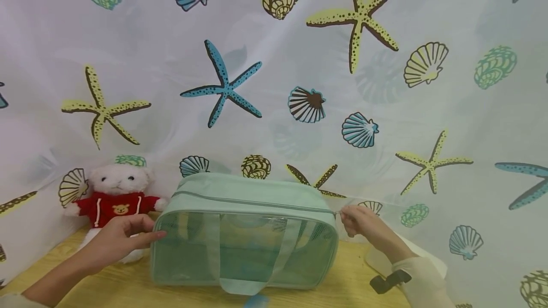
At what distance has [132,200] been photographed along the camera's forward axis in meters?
0.60

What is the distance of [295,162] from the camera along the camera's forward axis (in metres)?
0.62

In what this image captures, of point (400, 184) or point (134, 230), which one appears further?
point (400, 184)

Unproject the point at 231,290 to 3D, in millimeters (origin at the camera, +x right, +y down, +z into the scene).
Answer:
(-117, 309, 460)

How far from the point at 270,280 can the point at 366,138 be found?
423 millimetres

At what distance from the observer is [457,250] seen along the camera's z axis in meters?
0.60

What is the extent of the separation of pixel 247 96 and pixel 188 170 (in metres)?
0.30

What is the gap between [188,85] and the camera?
531mm

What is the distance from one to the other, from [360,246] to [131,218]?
66.3cm

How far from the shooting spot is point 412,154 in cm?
61.0

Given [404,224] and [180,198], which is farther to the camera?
[404,224]

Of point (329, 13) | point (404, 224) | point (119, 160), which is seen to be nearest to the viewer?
point (329, 13)

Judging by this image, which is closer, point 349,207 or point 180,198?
point 180,198

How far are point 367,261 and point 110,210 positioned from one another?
0.72m

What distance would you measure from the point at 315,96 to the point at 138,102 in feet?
1.36

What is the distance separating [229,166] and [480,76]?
0.66 m

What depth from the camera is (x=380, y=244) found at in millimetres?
449

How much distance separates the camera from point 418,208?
0.69 meters

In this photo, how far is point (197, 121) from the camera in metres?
0.57

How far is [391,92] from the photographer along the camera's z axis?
1.760 ft

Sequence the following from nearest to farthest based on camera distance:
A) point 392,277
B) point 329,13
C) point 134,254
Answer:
point 392,277
point 329,13
point 134,254

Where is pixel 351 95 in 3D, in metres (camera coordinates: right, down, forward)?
(0.145, -0.150, 0.534)

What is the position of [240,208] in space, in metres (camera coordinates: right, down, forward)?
(-0.090, 0.112, 0.413)
